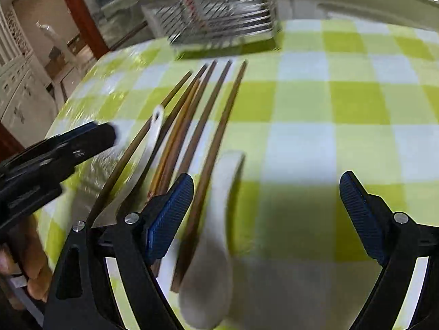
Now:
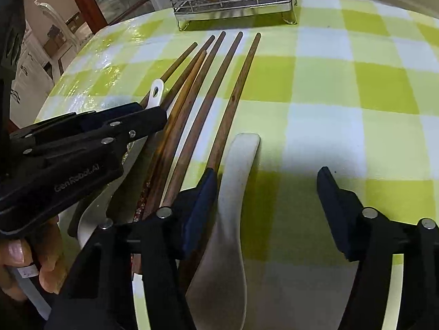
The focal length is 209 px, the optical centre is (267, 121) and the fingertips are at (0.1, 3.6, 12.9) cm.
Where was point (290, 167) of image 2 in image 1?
[271, 177]
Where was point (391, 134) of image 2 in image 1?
[363, 144]
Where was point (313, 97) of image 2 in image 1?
[292, 116]
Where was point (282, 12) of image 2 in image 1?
[265, 40]
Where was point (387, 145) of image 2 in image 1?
[359, 155]
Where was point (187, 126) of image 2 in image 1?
[183, 147]
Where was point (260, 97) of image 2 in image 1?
[246, 119]
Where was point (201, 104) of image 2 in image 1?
[196, 127]
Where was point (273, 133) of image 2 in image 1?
[256, 149]
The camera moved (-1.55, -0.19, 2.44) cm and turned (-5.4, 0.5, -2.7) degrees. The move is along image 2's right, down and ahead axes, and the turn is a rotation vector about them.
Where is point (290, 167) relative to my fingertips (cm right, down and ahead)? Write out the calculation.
Match in image 1: (271, 177)
Lens distortion: small
With the camera's turn undone = (271, 177) rotated by (5.4, -0.5, 2.7) degrees = (267, 156)
Disparity in x = 267 − 290 = -23 px
Pixels from centre = 267 − 267 = 0 px
Depth = (focal length × move right − pixels from centre × move ahead) ÷ disparity = (209 × (-1.55) − 0 × 2.44) ÷ (-23) = (-323.95 − 0) ÷ (-23) = -323.95 ÷ (-23) = 14.1 cm
Right of the camera = (x − centre x) × depth ÷ focal length = (290 − 267) × 14.1 ÷ 209 = 1.6 cm
Down from the camera = (y − centre y) × depth ÷ focal length = (167 − 121) × 14.1 ÷ 209 = 3.1 cm
Offset = (right, down, depth) − fingertips = (1.6, 3.1, 14.1) − (0.1, 3.6, 12.9) = (1.5, -0.5, 1.2) cm
Between the fingers? maybe
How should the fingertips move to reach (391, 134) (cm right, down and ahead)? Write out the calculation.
Match in image 1: (363, 144)
Lens distortion: too large to triangulate
Depth ≈ 13.8 cm
Right of the camera ≈ 9.4 cm
Down from the camera ≈ 1.0 cm
Offset = (right, down, depth) − fingertips = (9.4, 1.0, 13.8) − (0.1, 3.6, 12.9) = (9.3, -2.6, 0.9) cm
Between the fingers? no
